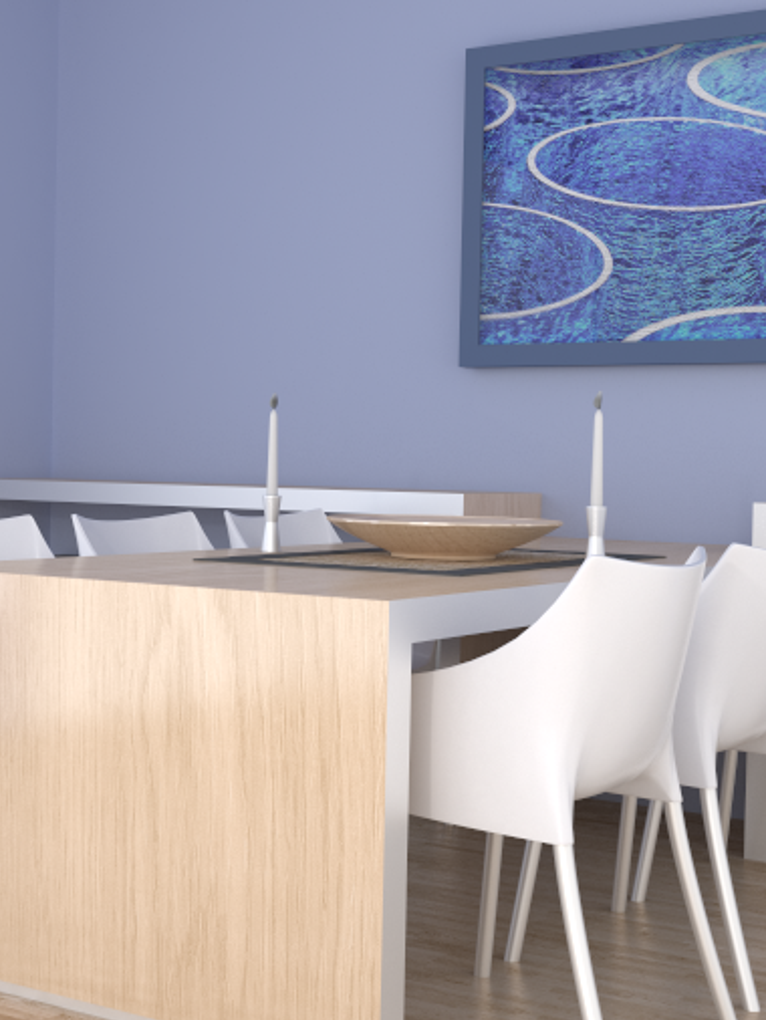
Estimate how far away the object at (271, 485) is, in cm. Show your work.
Opposite edges: (271, 398), (270, 553)
Actual span: about 33.7 cm
Apparent span = sqrt((271 - 270)^2 + (553 - 398)^2) = 155 px
Focal length: about 1790 px
Distance from the camera = focal length * actual span / apparent span = 1790 * 33.7 / 155 = 389.2 cm
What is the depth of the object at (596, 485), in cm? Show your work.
Opposite edges: (596, 398), (596, 557)
Actual span: about 30.9 cm
Apparent span = 557 - 398 = 159 px
Distance from the camera = focal length * actual span / apparent span = 1790 * 30.9 / 159 = 347.9 cm
